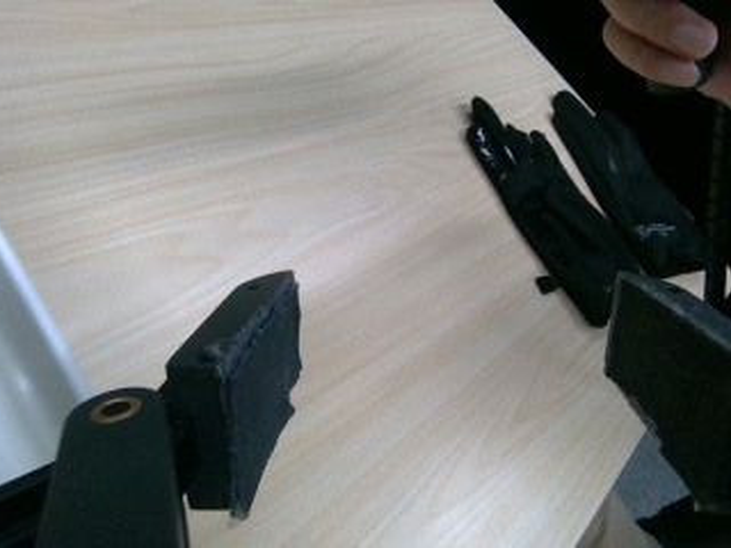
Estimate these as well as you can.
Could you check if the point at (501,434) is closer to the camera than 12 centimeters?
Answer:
No.
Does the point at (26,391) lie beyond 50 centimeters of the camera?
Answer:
No.
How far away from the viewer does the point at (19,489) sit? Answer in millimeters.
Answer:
61 millimeters.
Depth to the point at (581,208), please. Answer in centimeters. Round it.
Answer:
40 centimeters.
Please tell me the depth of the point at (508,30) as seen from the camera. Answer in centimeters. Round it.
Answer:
53 centimeters.
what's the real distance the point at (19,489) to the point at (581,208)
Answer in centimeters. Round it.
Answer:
41 centimeters.
